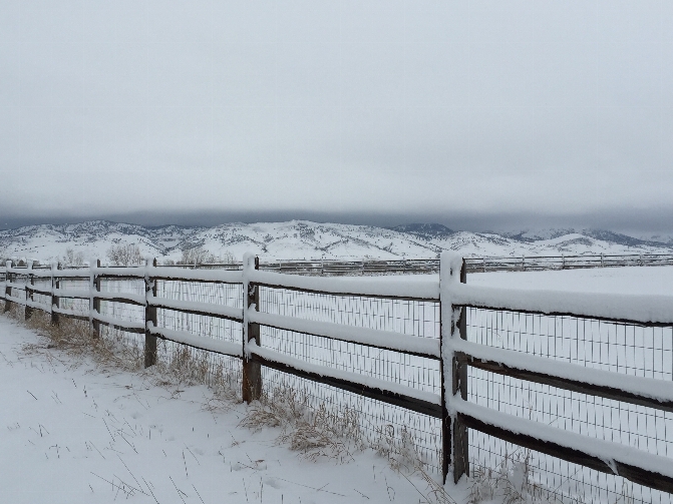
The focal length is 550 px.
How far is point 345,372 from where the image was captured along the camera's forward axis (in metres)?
5.18

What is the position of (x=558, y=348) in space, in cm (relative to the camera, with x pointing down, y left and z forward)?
(184, -425, 1098)

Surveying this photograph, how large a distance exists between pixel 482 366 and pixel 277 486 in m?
1.86

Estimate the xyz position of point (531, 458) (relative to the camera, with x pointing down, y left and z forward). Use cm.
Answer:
(176, -166, 495)

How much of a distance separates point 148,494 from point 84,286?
33893 millimetres

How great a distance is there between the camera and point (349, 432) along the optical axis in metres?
5.30

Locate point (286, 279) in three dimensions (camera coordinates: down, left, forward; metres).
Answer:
(0.29, 0.55, 5.96)

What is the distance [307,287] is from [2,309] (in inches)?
608

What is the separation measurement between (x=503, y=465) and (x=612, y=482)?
46.7 inches

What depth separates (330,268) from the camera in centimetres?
3407

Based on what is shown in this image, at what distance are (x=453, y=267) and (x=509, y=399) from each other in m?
3.62

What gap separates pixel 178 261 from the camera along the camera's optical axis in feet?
134

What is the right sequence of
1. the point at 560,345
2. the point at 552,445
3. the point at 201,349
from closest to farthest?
the point at 552,445, the point at 201,349, the point at 560,345

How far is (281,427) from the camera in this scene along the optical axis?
554cm

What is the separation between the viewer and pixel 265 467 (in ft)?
15.7

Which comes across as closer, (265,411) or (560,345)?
(265,411)

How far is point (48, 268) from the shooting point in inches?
525

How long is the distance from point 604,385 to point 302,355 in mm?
7922

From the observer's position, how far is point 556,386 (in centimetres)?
375

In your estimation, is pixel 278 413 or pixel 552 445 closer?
pixel 552 445

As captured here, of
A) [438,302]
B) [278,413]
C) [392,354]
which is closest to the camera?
[438,302]

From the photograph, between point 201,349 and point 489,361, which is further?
point 201,349

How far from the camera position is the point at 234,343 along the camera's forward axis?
6608 mm
